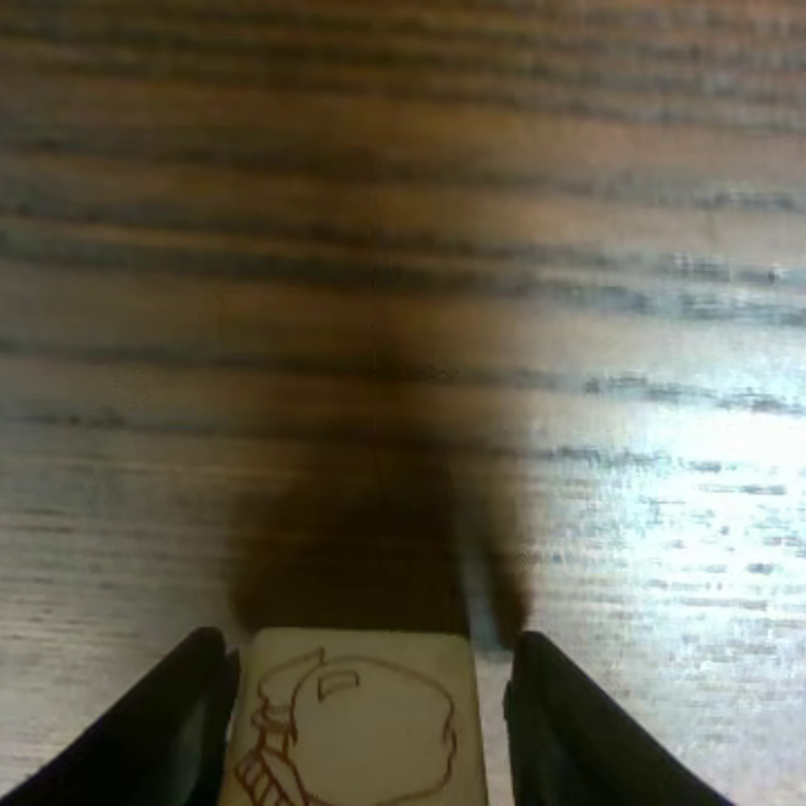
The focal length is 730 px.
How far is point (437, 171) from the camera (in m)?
0.068
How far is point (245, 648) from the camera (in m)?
0.102
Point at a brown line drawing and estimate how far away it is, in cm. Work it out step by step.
Position in the image: (323, 697)
Edges: (251, 726), (453, 726)
Apparent size = 453 - 251 = 202 px
Physical size ≈ 2.3 cm
Distance from the camera = focal length × physical size / apparent size = 730 × 2.3 / 202 = 8.3 cm
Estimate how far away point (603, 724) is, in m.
0.068
